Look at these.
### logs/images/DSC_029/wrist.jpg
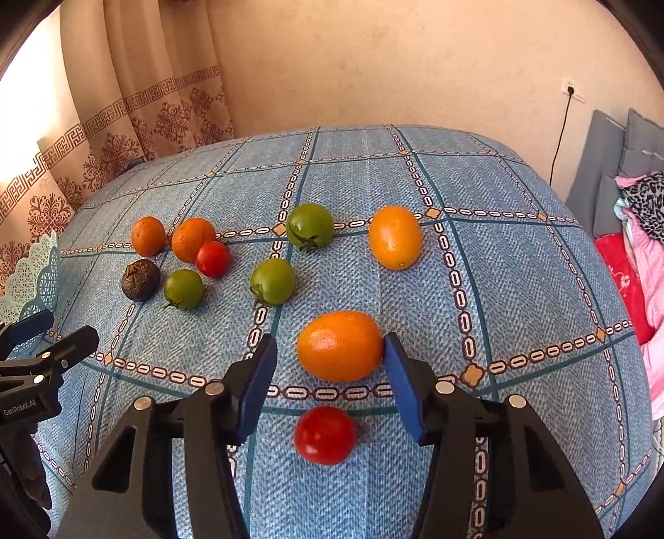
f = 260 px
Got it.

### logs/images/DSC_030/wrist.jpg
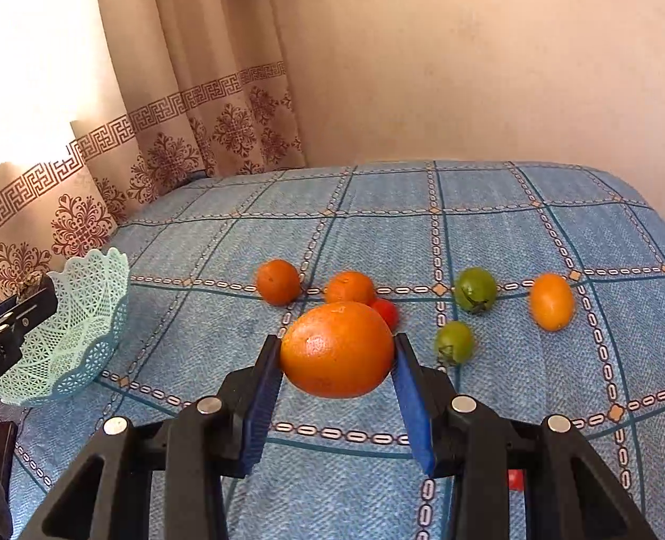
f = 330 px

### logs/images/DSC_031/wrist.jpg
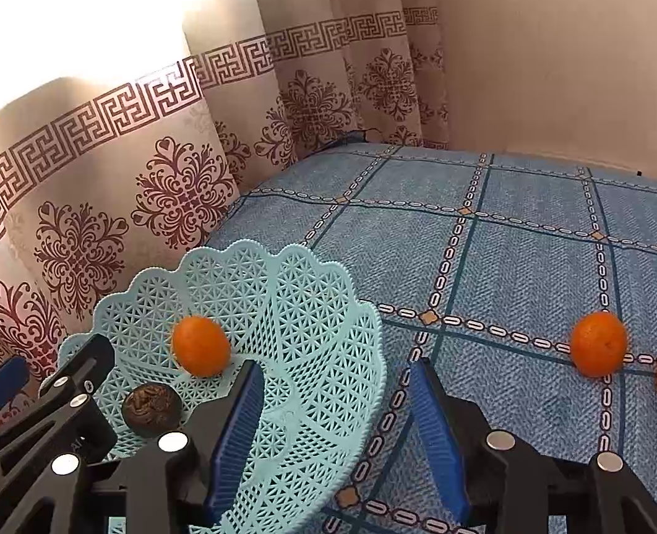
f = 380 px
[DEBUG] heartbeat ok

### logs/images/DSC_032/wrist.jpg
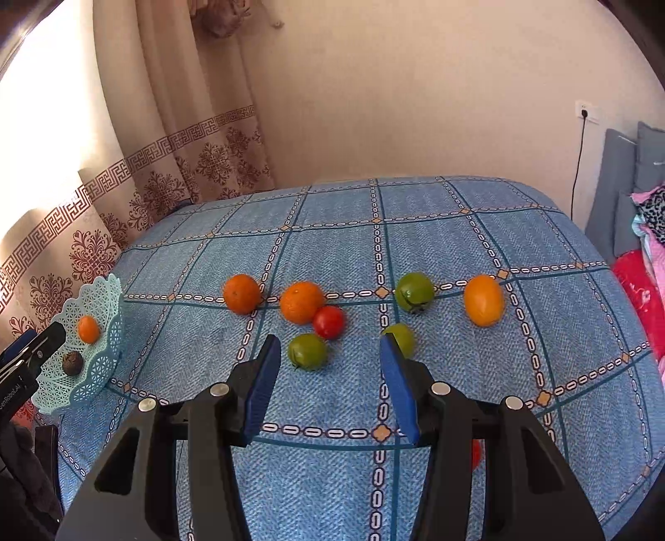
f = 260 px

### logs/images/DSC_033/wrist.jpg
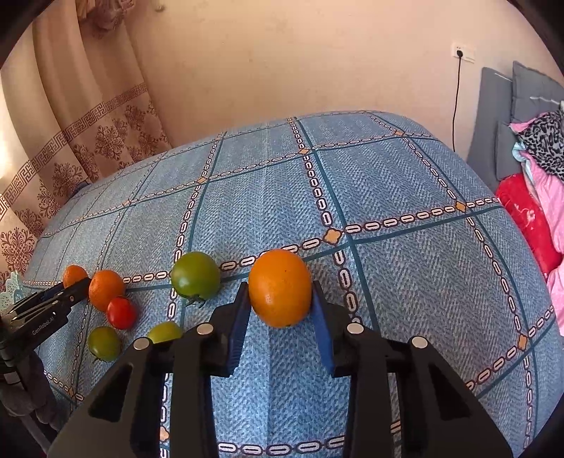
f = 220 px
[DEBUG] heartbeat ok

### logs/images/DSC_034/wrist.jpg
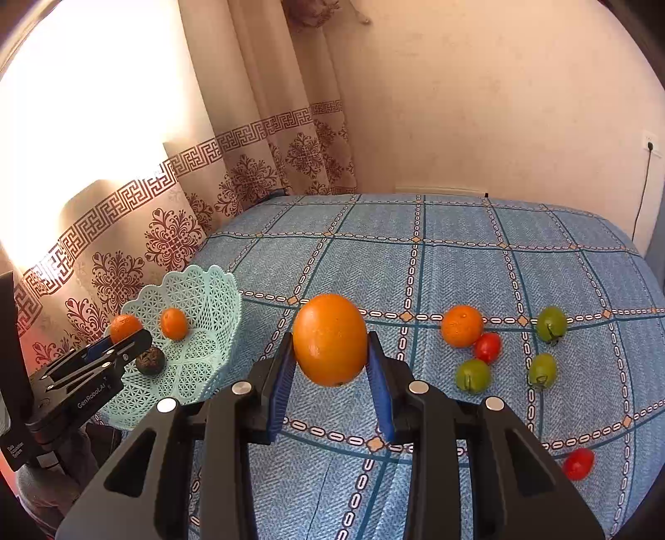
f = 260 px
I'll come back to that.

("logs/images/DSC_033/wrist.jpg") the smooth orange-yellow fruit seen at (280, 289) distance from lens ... 10 cm
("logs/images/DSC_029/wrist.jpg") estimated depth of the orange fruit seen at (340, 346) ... 11 cm
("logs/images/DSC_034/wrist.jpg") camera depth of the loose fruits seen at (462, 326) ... 19 cm
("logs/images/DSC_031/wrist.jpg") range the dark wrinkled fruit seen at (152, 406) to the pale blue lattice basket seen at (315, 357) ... 11 cm
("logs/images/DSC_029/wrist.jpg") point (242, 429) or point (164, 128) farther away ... point (164, 128)
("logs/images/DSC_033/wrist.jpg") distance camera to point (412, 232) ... 14 cm
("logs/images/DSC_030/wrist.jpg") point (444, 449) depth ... 6 cm
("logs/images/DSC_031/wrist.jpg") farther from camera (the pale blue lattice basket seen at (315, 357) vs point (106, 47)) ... point (106, 47)
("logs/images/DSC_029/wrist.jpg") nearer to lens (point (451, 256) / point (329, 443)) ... point (329, 443)
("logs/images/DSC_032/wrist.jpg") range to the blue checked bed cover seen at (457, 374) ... 16 cm
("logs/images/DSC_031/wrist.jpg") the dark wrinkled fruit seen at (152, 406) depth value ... 20 cm
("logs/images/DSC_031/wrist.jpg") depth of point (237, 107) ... 44 cm
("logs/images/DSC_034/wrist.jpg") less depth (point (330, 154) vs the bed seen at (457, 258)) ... the bed seen at (457, 258)
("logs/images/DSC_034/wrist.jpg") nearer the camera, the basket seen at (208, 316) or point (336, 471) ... point (336, 471)
